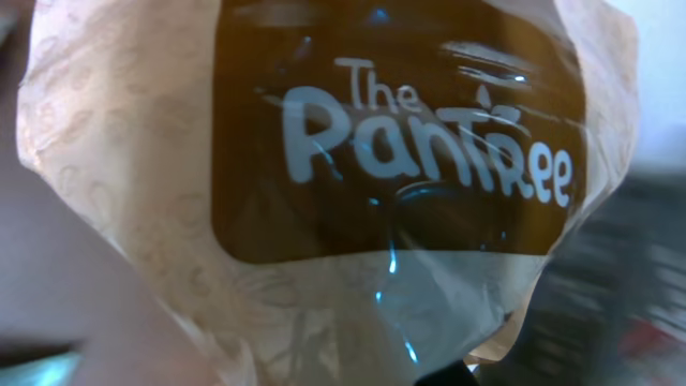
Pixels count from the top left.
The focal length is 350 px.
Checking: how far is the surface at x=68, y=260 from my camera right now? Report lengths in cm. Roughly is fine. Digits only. 26
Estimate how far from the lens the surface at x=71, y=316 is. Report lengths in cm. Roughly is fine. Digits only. 26
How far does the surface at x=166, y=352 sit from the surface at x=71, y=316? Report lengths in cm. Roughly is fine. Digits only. 8
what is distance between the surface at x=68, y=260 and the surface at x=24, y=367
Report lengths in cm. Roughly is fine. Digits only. 7
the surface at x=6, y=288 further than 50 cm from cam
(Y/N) N
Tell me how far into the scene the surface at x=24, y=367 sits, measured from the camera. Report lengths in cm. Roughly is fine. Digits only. 24
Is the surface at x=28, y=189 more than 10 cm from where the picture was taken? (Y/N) Y
